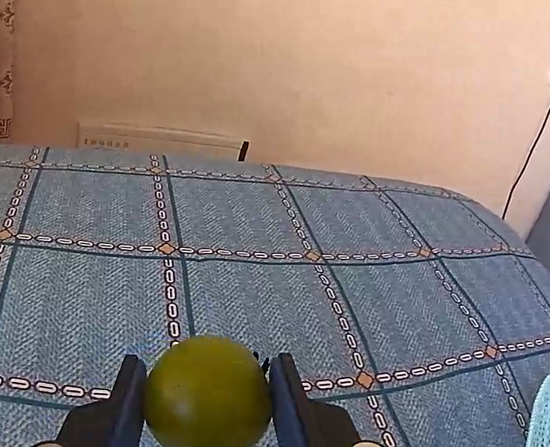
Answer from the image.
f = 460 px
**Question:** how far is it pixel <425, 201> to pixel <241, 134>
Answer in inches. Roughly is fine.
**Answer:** ~27 inches

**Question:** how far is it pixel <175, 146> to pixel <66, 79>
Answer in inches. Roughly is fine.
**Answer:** ~13 inches

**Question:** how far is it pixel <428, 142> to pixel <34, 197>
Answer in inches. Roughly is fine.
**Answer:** ~45 inches

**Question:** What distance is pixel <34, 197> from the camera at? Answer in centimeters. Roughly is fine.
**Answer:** ~36 centimeters

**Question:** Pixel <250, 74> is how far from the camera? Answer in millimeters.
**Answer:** ~1063 millimeters

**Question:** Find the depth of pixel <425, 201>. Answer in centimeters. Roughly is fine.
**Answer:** ~55 centimeters

